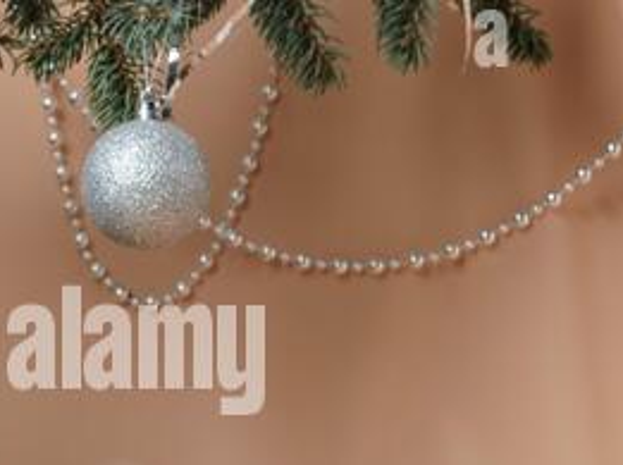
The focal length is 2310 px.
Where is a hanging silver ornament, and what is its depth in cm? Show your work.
Location: (146, 182)
Endpoints: (146, 108), (146, 246)
Apparent size = 246 - 108 = 138 px
Physical size ≈ 6.7 cm
Distance from the camera = focal length * physical size / apparent size = 2310 * 6.7 / 138 = 112.2 cm
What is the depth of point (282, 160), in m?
1.324
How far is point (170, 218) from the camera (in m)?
1.115
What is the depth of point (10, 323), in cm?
133.6
